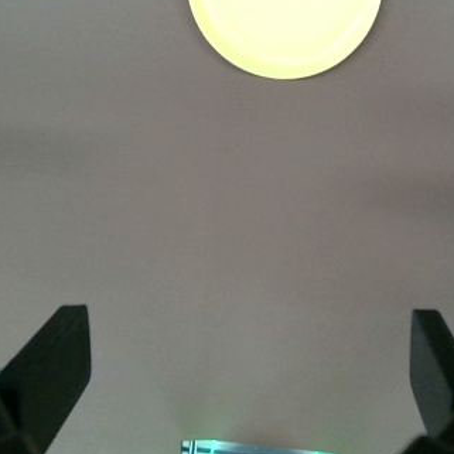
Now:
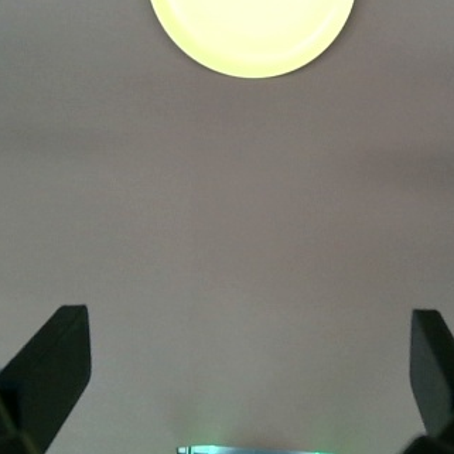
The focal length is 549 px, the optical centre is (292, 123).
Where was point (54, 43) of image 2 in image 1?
[93, 37]
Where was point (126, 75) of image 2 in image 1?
[159, 71]
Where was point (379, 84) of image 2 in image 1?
[397, 90]
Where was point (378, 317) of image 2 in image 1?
[385, 317]
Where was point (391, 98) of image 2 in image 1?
[407, 104]
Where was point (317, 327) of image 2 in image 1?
[326, 325]
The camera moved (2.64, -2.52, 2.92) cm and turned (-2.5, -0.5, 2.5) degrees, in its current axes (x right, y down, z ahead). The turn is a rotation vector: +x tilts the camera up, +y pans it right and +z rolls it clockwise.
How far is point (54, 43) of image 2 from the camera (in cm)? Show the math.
In image 1: (93, 37)
Lens distortion: small
With the camera's turn undone = (93, 37) rotated by (2.5, 0.5, -2.5) degrees = (93, 21)
Parallax in x = 93 - 54 = 39 px
Pixels from centre = 93 - 292 = -199 px
Depth = (focal length × move right - pixels from centre × move ahead) / parallax = (549 × 2.64 - (-199) × 2.92) / 39 = (1449.36 - (-581.08)) / 39 = 2030.44 / 39 = 52.1 cm
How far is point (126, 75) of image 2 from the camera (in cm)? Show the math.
In image 1: (159, 71)
Lens distortion: small
With the camera's turn undone = (159, 71) rotated by (2.5, 0.5, -2.5) degrees = (161, 53)
Parallax in x = 161 - 126 = 35 px
Pixels from centre = 161 - 292 = -131 px
Depth = (focal length × move right - pixels from centre × move ahead) / parallax = (549 × 2.64 - (-131) × 2.92) / 35 = (1449.36 - (-382.52)) / 35 = 1831.88 / 35 = 52.3 cm
